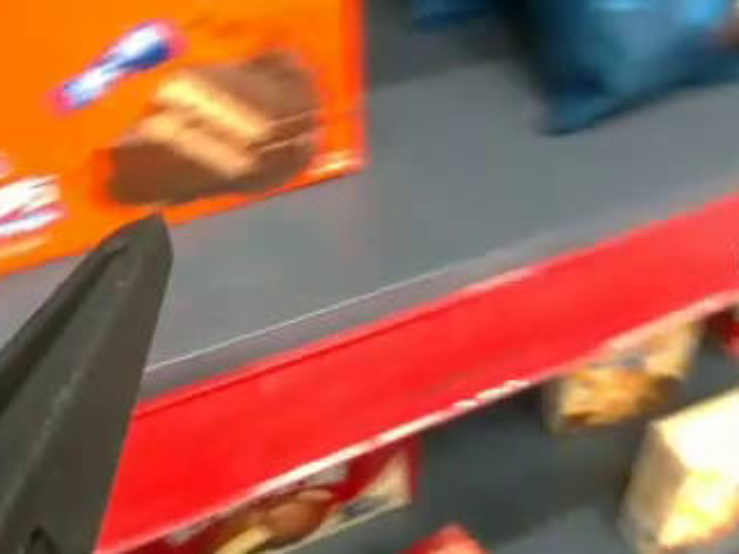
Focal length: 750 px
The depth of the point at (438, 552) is 516mm.
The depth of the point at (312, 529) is 644mm.
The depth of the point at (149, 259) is 115mm.
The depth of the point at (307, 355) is 238mm.
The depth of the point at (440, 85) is 373mm.
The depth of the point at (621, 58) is 312mm.
